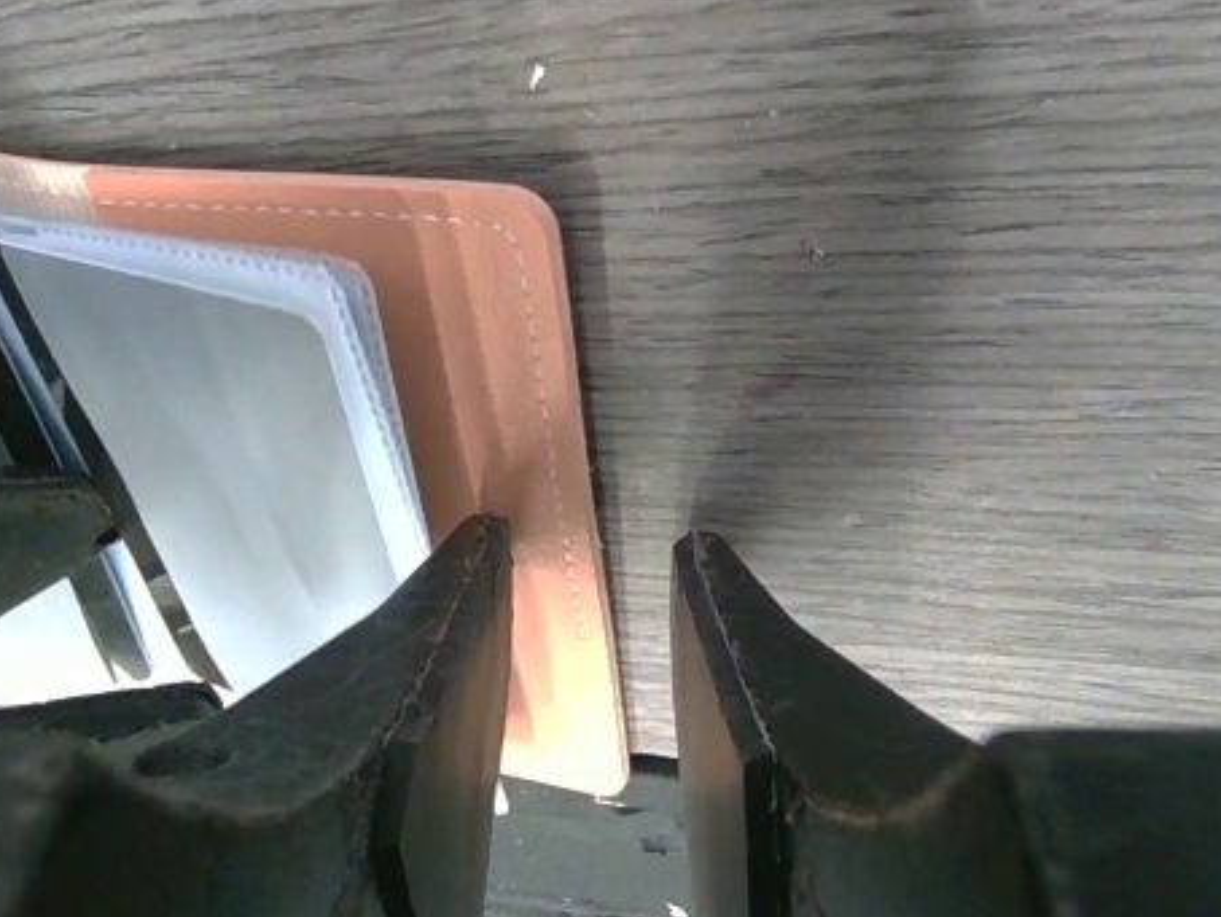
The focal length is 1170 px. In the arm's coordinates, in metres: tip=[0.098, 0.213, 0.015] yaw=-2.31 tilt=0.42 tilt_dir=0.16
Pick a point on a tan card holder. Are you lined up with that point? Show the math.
Tan card holder: at (450, 240)
Going straight down, the gripper lands at: (593, 547)
Error right in the picture ≈ -0.016 m
Error up in the picture ≈ 0.042 m
Picture right, in the arm's axes = (cos(yaw), sin(yaw)) = (cos(-2.31), sin(-2.31)) = (-0.674, -0.739)
Picture up, in the arm's axes = (-sin(yaw), cos(yaw)) = (0.739, -0.674)
Move = error right · picture right + error up · picture up = -0.016 · (-0.674, -0.739) + 0.042 · (0.739, -0.674) = (0.042, -0.016) m
Goal = tip + move = (0.098, 0.213) + (0.042, -0.016) = (0.140, 0.197) m
Distance to move = √(0.042² + (-0.016)²) = 0.045 m
Lined up (within 0.02 m)? 0.045 ≥ 0.02, so no
